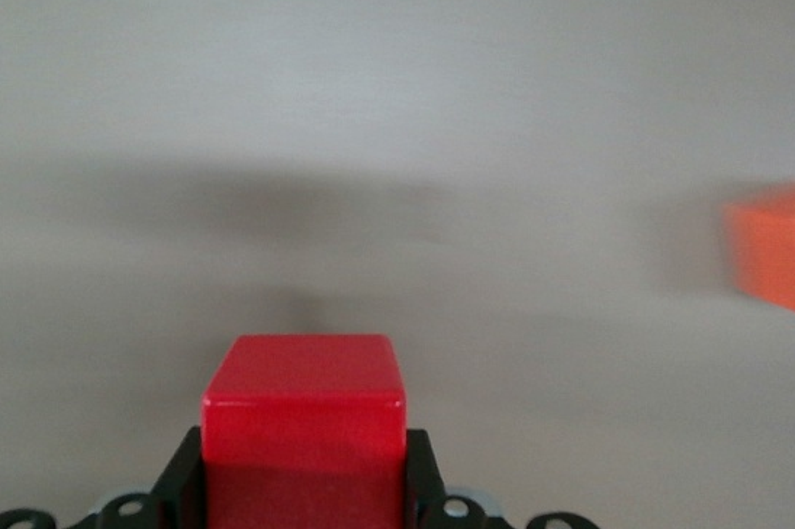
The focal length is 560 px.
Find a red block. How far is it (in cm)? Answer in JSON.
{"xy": [303, 412], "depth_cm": 13.7}
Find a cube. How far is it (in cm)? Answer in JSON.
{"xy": [765, 223], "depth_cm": 26.0}
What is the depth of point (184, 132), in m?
0.26
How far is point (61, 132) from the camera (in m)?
0.26
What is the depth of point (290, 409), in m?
0.14
